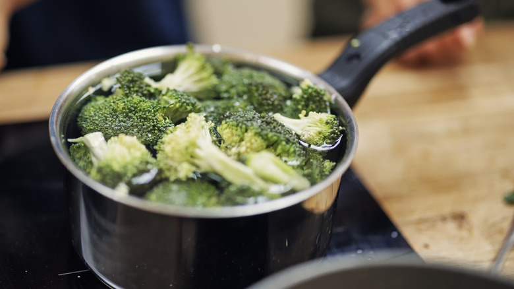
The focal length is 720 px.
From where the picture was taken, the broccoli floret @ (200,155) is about 14.2 inches away.
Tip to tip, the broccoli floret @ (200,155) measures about 2.3 inches.
